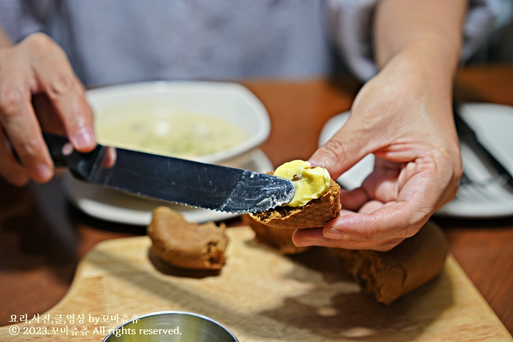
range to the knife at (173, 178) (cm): 48.1
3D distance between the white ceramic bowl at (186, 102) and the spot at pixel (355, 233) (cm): 33.6
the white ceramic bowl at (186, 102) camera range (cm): 71.7
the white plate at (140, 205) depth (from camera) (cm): 57.9
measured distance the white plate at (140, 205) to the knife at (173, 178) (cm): 10.8
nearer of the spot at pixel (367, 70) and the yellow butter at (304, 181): yellow butter at (304, 181)
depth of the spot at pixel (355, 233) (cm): 43.0
